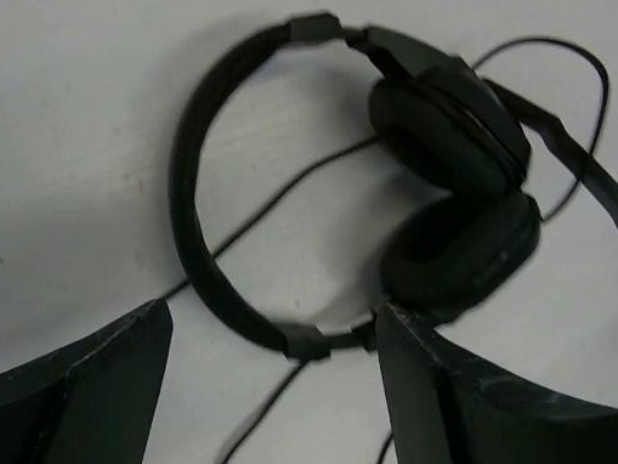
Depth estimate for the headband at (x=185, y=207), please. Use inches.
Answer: 9.0
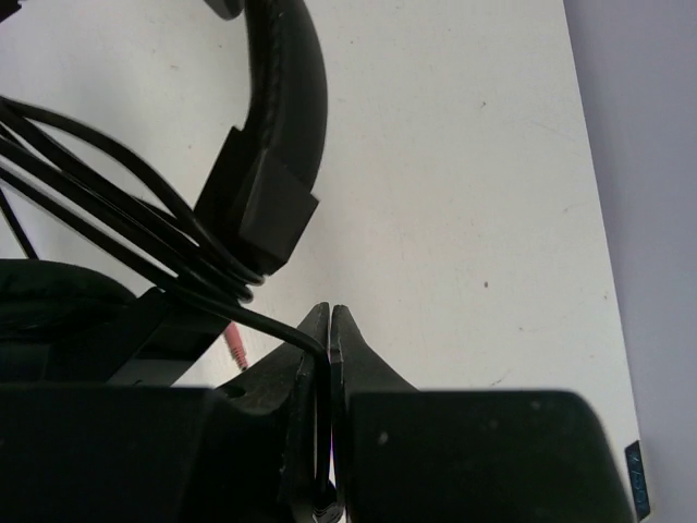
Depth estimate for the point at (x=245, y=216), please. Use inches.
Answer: 3.4
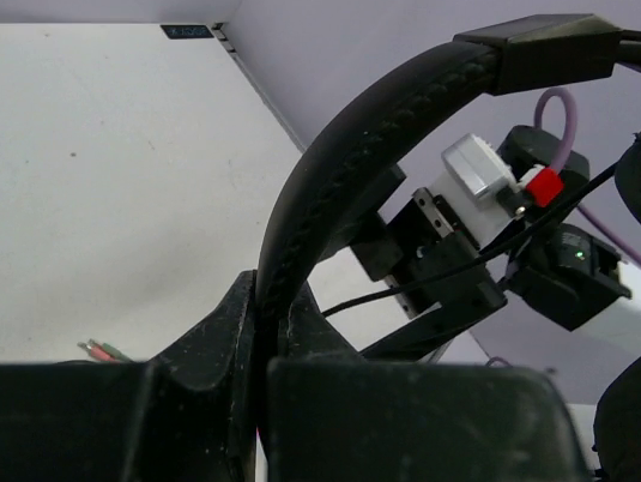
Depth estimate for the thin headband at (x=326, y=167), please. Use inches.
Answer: 4.0
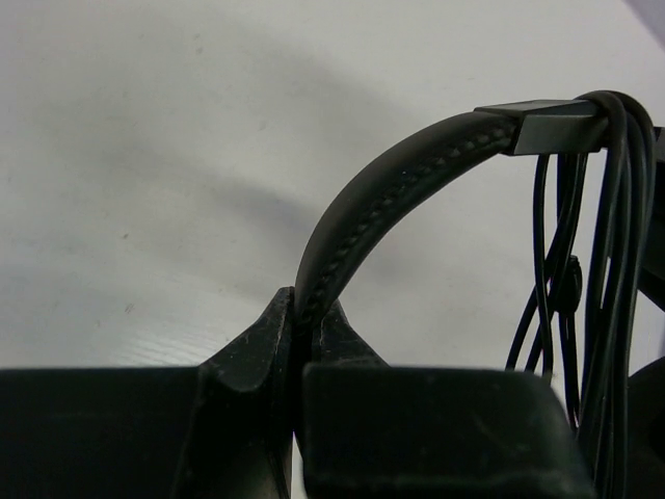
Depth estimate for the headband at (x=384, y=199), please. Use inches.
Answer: 3.8
